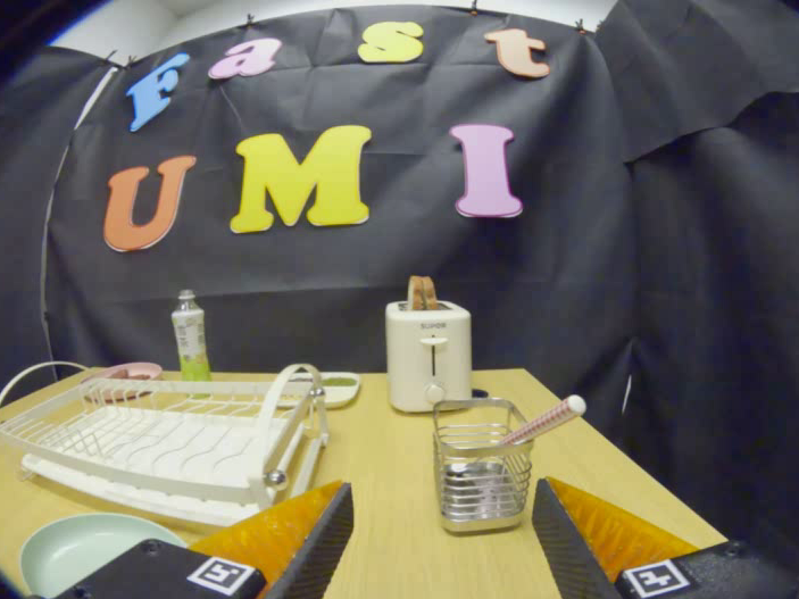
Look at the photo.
How broad is the cream toaster located at (427, 334)? A rough figure will do. Write numbers in words.
Twelve centimetres.

How far off is the cream toaster located at (427, 334) from whoever took this picture? A rough figure will do. Write numbers in words.
Forty-nine centimetres.

